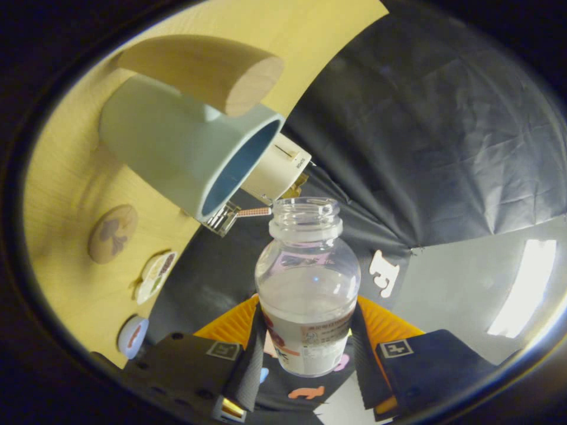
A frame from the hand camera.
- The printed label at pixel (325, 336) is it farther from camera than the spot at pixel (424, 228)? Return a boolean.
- False
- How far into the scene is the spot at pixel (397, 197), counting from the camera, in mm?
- 1089 millimeters from the camera.
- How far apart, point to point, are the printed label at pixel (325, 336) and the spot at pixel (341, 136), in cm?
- The distance is about 103.5 centimeters.
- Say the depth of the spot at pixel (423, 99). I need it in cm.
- Somewhere near 55.6 centimeters.
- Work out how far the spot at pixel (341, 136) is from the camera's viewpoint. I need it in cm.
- That's 92.2 centimeters.
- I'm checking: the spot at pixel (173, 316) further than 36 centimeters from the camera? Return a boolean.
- True
